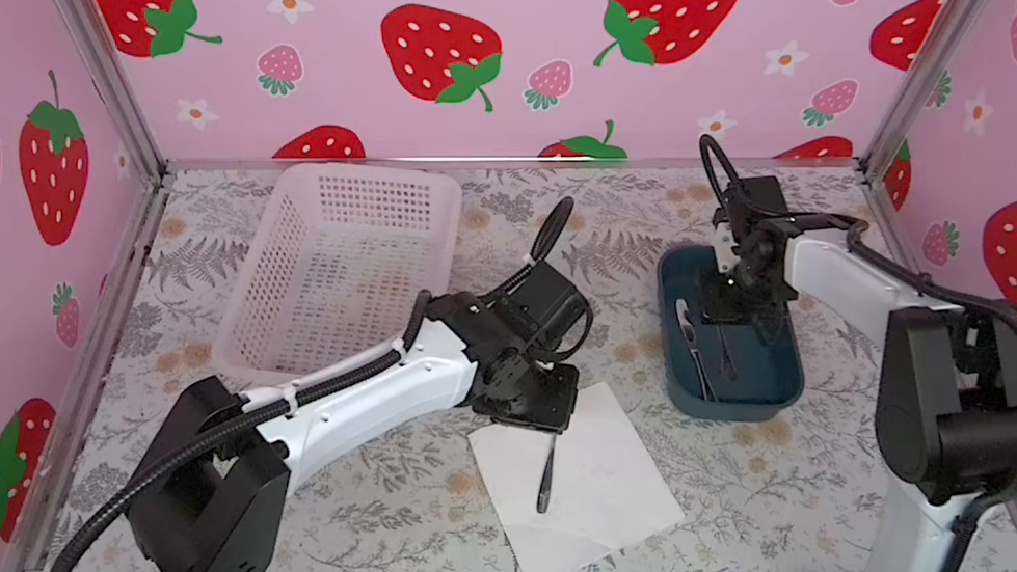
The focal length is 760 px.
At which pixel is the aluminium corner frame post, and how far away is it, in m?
(144, 110), 1.194 m
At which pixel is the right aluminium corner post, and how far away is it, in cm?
(979, 18), 103.6 cm
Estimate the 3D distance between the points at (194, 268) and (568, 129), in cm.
61.6
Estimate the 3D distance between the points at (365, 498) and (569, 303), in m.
0.39
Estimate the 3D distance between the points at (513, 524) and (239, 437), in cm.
46.6
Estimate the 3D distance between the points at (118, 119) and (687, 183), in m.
0.90
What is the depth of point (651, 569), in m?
0.84
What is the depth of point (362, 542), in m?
0.86
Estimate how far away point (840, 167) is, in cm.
126.2
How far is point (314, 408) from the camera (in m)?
0.50
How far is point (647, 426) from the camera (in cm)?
95.4
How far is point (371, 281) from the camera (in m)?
1.09
